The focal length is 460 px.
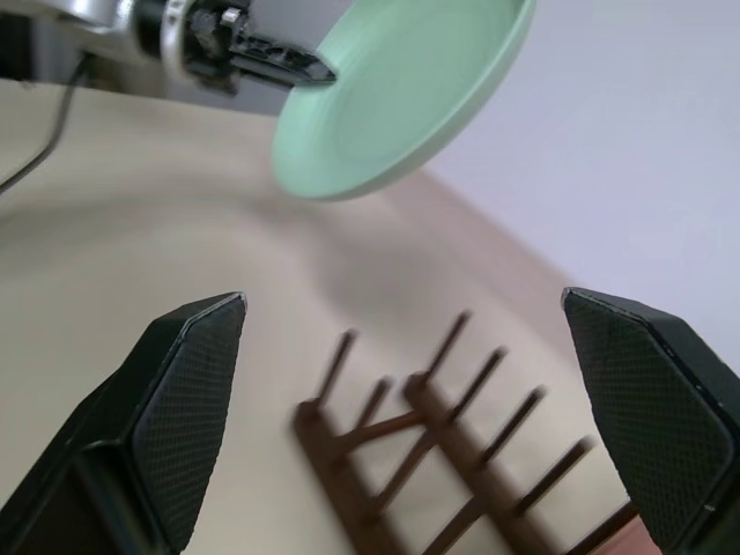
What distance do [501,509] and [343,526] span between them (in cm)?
9.2

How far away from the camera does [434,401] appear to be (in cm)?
34.1

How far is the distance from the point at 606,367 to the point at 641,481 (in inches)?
0.79

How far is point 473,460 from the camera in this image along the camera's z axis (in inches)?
11.38

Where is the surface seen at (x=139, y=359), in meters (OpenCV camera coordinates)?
(-0.034, 0.012, 0.069)

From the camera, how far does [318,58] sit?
1.212ft

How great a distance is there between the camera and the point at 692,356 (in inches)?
2.68

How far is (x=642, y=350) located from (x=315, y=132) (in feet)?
1.13

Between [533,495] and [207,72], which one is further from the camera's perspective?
[207,72]

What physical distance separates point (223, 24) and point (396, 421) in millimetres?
315

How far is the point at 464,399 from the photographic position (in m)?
0.32

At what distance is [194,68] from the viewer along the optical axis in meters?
0.35

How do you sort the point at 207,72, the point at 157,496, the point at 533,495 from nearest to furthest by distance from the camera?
the point at 157,496, the point at 533,495, the point at 207,72

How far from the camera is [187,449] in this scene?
0.07 m

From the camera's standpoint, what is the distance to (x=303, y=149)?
1.237ft

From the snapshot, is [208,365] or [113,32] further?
[113,32]

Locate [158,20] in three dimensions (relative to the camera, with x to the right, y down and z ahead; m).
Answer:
(-0.147, -0.187, 0.325)

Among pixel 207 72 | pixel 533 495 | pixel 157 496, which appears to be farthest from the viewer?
pixel 207 72

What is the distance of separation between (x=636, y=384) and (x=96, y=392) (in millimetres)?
85

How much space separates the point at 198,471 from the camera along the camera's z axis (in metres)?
0.08

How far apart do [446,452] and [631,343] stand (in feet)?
0.81

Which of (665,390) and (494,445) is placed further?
(494,445)

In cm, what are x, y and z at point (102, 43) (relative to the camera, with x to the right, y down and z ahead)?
(-19.4, -17.6, 33.7)
